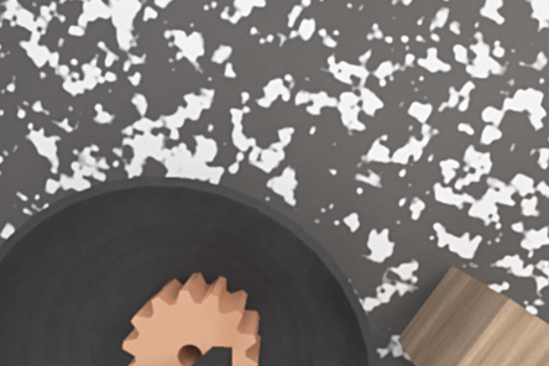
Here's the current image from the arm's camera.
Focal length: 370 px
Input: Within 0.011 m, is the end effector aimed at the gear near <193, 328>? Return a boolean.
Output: False
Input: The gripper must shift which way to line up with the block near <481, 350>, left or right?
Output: Right
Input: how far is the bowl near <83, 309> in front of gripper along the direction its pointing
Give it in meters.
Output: 0.02 m
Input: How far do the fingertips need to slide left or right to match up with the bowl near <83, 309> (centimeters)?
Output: Left: 7 cm
